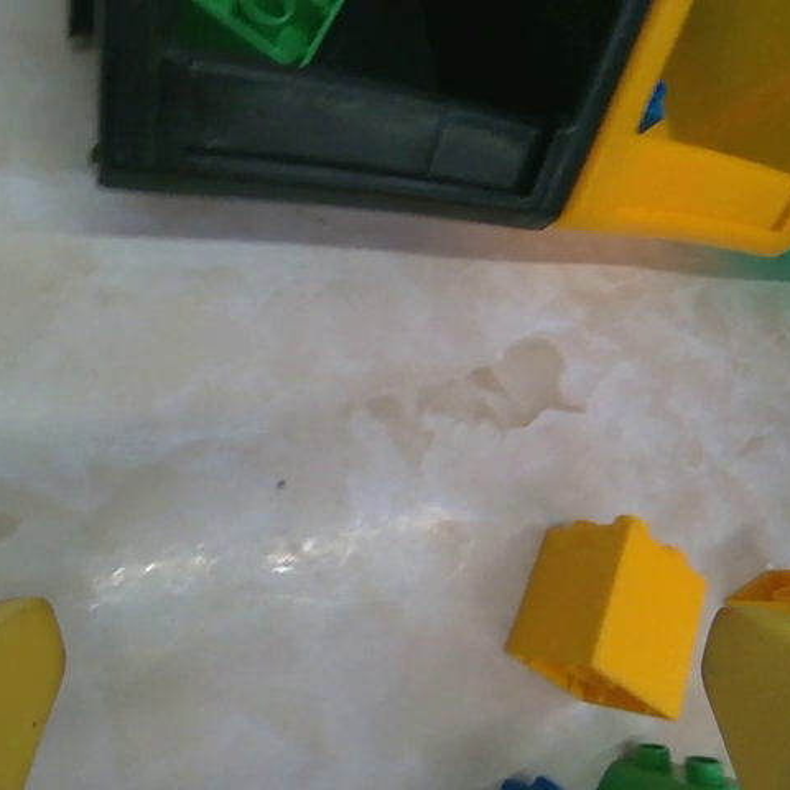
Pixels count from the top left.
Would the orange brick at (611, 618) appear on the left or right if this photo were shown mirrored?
Left
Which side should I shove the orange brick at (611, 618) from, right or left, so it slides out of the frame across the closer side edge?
Left
